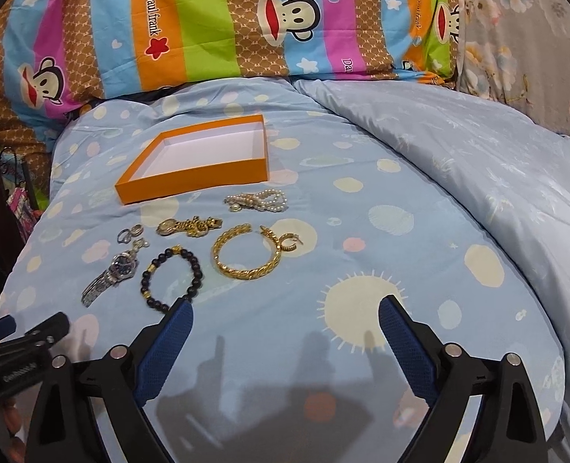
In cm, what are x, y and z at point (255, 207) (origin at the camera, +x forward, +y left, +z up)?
(25.2, 3.1, 2.5)

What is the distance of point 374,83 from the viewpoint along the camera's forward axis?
65.1 cm

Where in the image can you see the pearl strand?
(257, 201)

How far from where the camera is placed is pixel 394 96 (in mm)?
484

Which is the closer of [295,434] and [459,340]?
[295,434]

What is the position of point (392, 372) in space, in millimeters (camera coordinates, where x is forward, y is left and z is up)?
(126, -68, -89)

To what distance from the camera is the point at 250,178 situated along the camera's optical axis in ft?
0.924

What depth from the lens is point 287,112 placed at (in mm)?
486

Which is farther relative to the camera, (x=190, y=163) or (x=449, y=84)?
(x=449, y=84)

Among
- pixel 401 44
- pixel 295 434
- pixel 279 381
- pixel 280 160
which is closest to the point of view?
pixel 295 434

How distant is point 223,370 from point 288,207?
16.8cm

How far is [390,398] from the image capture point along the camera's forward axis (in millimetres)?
113

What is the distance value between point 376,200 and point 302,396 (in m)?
0.206

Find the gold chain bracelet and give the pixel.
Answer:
(246, 258)

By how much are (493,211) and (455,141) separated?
0.622ft

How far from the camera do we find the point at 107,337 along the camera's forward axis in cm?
14.8

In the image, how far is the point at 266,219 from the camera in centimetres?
23.9

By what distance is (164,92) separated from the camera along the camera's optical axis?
0.573 m

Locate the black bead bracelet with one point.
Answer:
[171, 274]

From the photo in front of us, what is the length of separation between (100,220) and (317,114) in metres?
0.442
